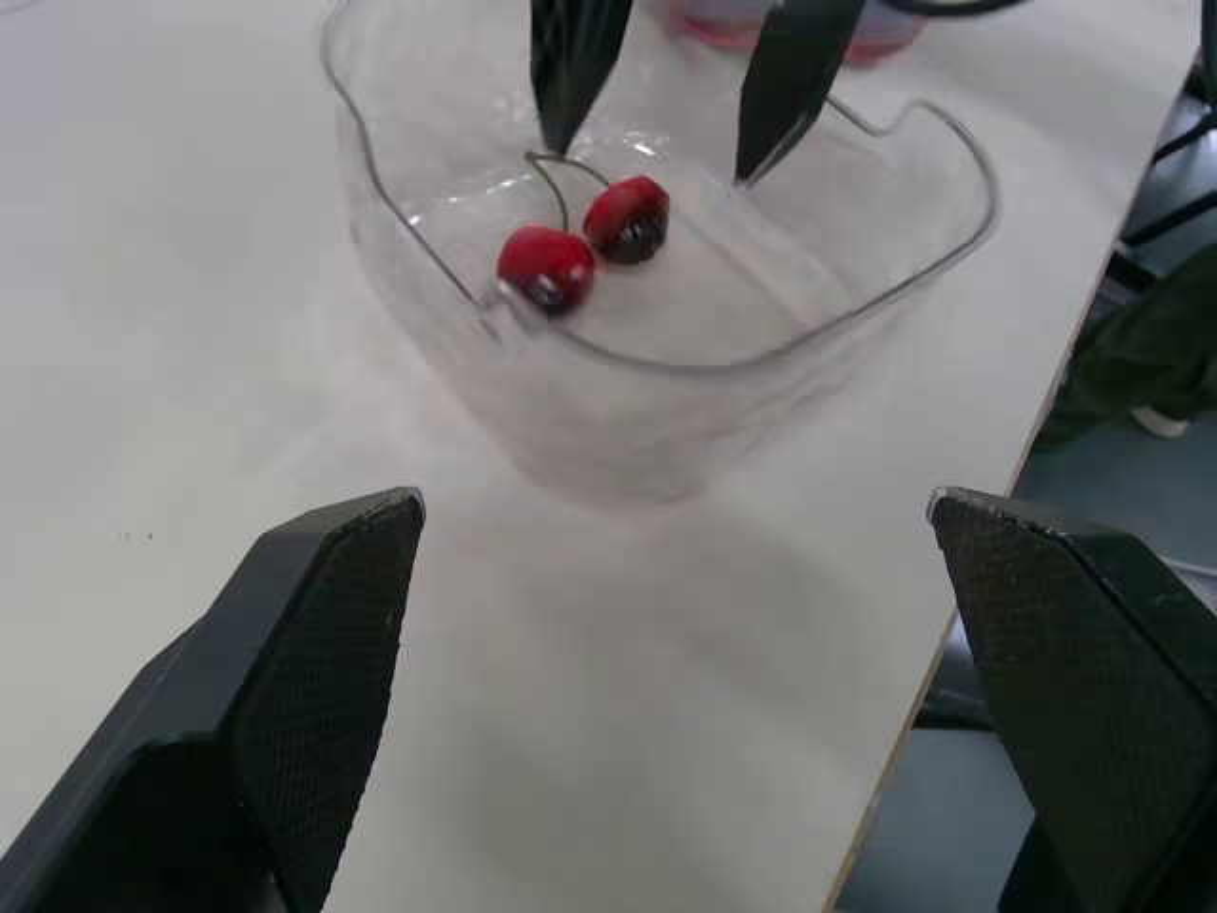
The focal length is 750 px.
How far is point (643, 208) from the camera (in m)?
0.249
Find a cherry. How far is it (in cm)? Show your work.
Location: (546, 265)
Opposite edges: (511, 235), (587, 295)
Span in pixels = √((587 - 511)² + (295 - 235)²) = 97 px
Physical span ≈ 3.0 cm
Distance = focal length · physical span / span in pixels = 750 · 3.0 / 97 = 23.2 cm
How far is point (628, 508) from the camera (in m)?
0.207
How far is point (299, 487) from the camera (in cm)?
19.3
